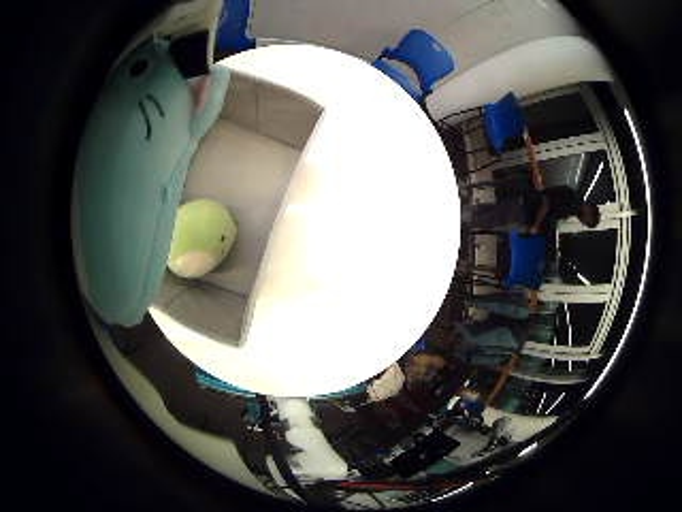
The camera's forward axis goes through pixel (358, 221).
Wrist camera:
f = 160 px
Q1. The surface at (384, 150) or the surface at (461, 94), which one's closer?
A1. the surface at (384, 150)

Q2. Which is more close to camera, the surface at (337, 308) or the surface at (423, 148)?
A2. the surface at (337, 308)

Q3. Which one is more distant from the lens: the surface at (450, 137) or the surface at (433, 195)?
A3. the surface at (450, 137)

